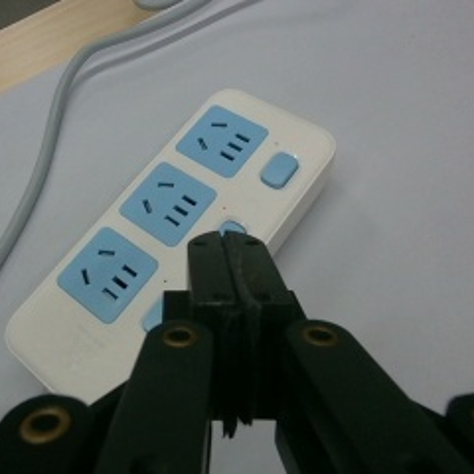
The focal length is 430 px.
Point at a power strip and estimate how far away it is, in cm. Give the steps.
Position in the image: (236, 176)
Endpoints: (48, 384), (294, 117)
Size in the image = √((294 − 48)² + (384 − 117)²) = 363 px
Physical size ≈ 16.3 cm
Distance = focal length × physical size / size in the image = 430 × 16.3 / 363 = 19.3 cm
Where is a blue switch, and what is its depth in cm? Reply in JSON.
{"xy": [281, 166], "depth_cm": 19.5}
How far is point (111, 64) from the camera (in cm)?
28.7
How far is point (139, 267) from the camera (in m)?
0.184
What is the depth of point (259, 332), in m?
0.079
